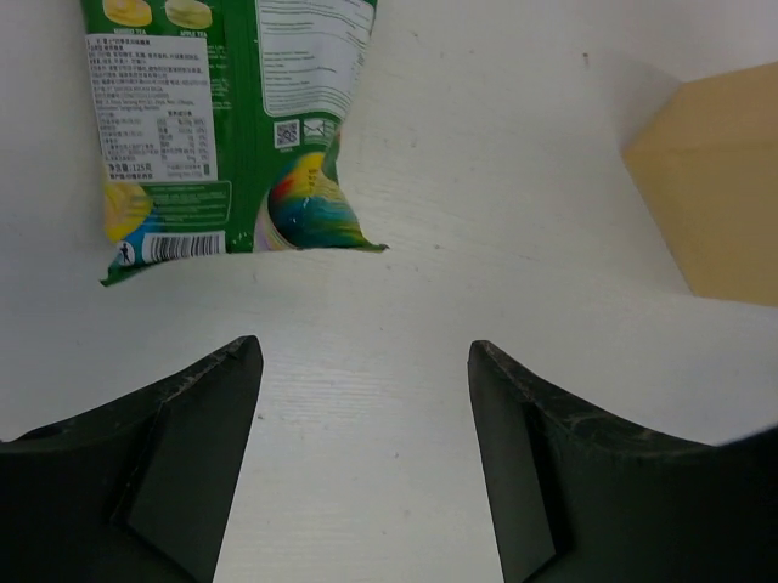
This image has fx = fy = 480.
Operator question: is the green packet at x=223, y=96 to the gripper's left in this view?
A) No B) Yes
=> B
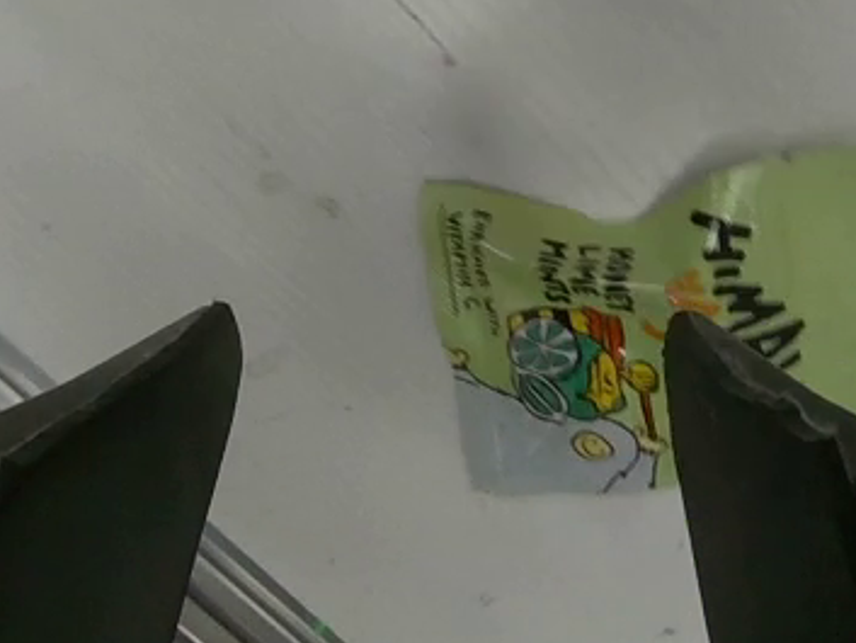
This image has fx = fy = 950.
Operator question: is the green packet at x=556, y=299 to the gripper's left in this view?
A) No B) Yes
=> A
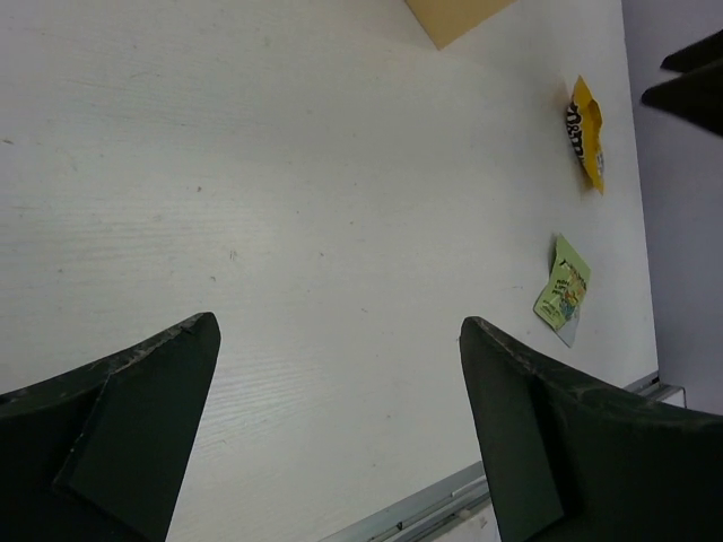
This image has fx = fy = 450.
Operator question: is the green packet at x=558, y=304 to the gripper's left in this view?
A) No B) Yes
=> A
